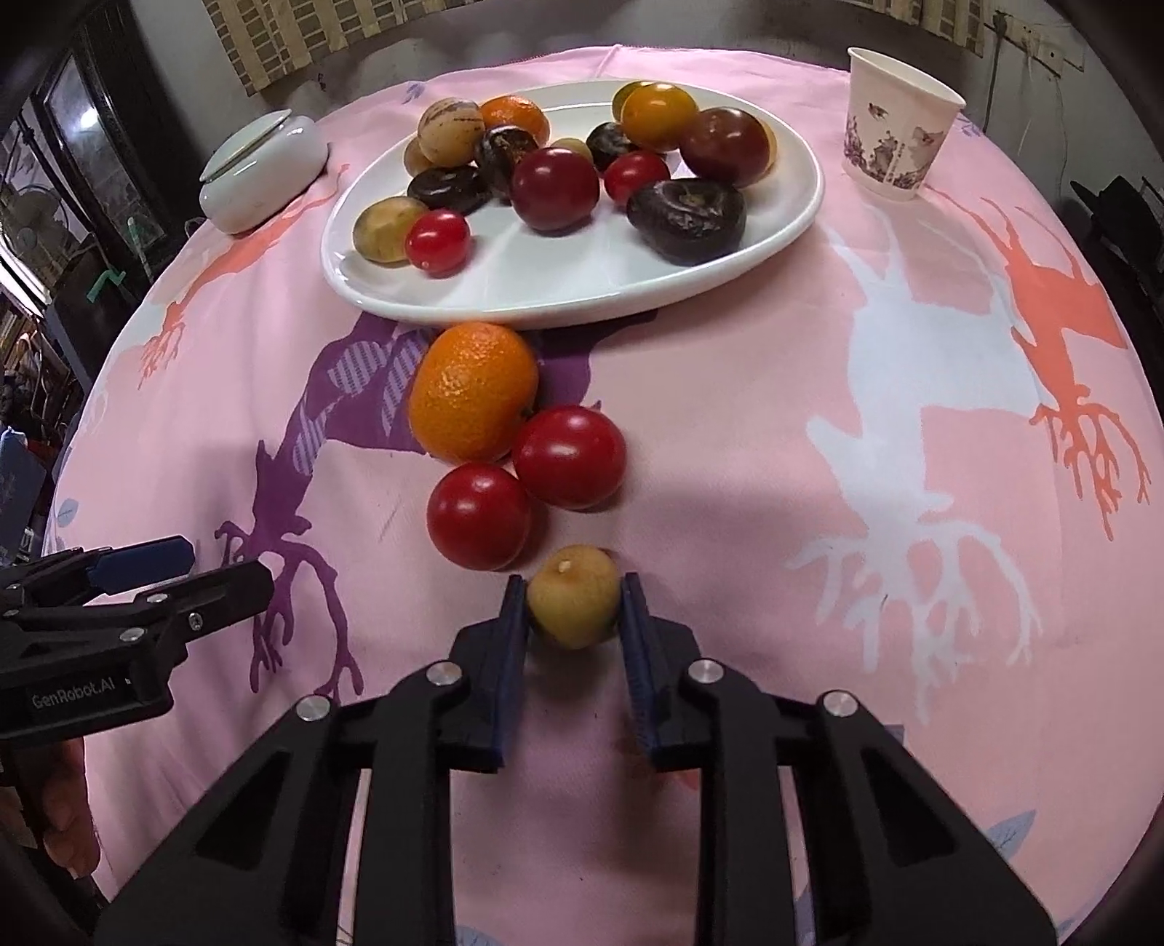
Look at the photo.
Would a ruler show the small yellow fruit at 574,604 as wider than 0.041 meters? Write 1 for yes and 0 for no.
0
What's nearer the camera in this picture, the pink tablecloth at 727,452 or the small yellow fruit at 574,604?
The small yellow fruit.
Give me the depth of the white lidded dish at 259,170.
About 24.2 centimeters.
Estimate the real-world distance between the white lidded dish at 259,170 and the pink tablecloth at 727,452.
About 42.3 centimeters.
